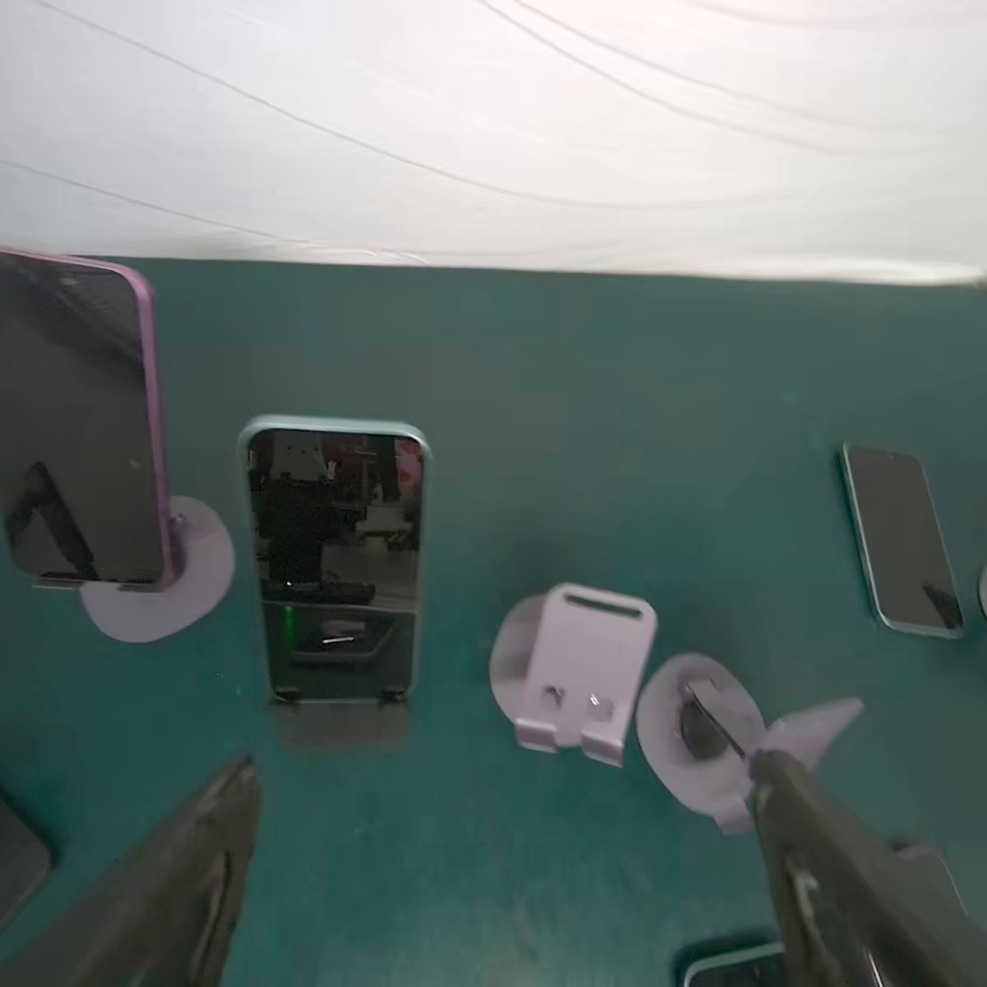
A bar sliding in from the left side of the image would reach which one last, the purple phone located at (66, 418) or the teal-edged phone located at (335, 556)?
The teal-edged phone.

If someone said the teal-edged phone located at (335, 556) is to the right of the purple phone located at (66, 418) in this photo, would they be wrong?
No.

